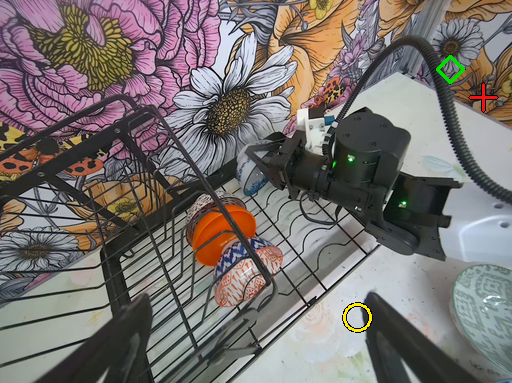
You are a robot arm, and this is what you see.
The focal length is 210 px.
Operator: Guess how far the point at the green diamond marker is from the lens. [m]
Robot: 0.560 meters, roughly.
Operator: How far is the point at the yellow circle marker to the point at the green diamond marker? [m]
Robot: Best guess: 0.649 meters.
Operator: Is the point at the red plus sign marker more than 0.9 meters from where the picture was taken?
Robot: No.
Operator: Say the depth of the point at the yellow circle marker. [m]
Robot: It's about 0.339 meters away.
